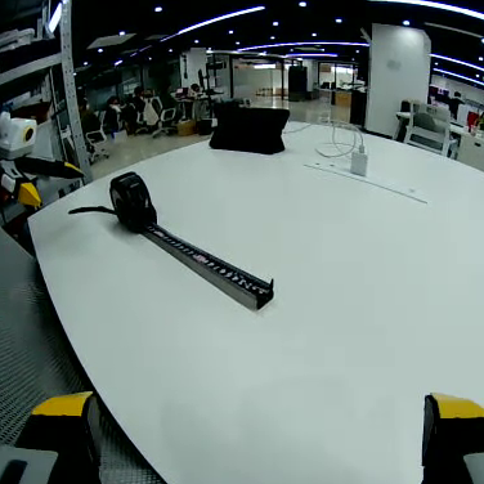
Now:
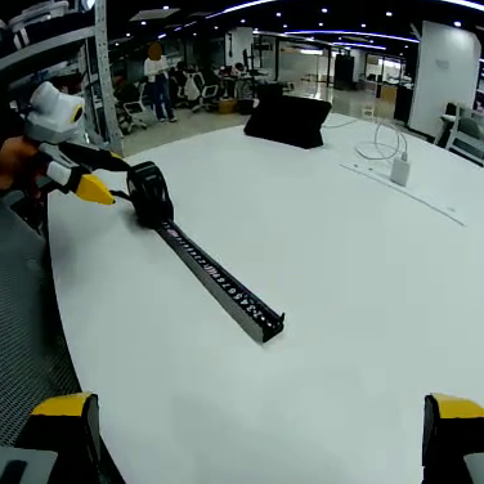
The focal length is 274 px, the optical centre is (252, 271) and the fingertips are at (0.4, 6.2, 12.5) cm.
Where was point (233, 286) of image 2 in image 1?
[223, 267]
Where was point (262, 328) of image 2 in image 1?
[255, 296]
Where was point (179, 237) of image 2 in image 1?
[165, 236]
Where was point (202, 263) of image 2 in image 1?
[191, 254]
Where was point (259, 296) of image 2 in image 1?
[247, 272]
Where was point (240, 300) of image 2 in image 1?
[231, 277]
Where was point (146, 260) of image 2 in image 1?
[135, 260]
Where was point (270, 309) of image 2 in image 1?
[260, 279]
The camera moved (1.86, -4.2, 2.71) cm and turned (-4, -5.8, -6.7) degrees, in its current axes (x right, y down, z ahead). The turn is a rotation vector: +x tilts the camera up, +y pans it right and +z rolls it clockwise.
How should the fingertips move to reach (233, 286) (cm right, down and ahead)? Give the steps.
In image 1: (223, 267)
Lens distortion: small
Without the rotation = (223, 267) rotated by (4, 5.8, 6.7) degrees = (253, 246)
Disparity in y = 246 - 286 = -40 px
Pixels from centre = 246 - 271 = -25 px
Depth = (focal length * move down - pixels from centre * move ahead) / disparity = (274 * (-4.2) - (-25) * 2.71) / (-40) = (-1150.8 - (-67.75)) / (-40) = -1083.05 / (-40) = 27.1 cm
Right of the camera = (x - centre x) * depth / focal length = (233 - 252) * 27.1 / 274 = -1.9 cm
Down from the camera = (y - centre y) * depth / focal length = (286 - 271) * 27.1 / 274 = 1.5 cm
From the fingertips = (right, down, depth) - fingertips = (-1.9, 1.5, 27.1) - (0.4, 6.2, 12.5) = (-2.3, -4.7, 14.6) cm
Between the fingers? no
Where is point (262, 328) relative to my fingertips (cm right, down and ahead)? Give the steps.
In image 1: (255, 296)
Lens distortion: small
Without the rotation = (255, 296) rotated by (4, 5.8, 6.7) degrees = (281, 279)
Disparity in y = 279 - 328 = -49 px
Pixels from centre = 279 - 271 = 8 px
Depth = (focal length * move down - pixels from centre * move ahead) / disparity = (274 * (-4.2) - 8 * 2.71) / (-49) = (-1150.8 - 21.68) / (-49) = -1172.48 / (-49) = 23.9 cm
Right of the camera = (x - centre x) * depth / focal length = (262 - 252) * 23.9 / 274 = 0.9 cm
Down from the camera = (y - centre y) * depth / focal length = (328 - 271) * 23.9 / 274 = 5.0 cm
From the fingertips = (right, down, depth) - fingertips = (0.9, 5.0, 23.9) - (0.4, 6.2, 12.5) = (0.5, -1.2, 11.4) cm
Between the fingers? no
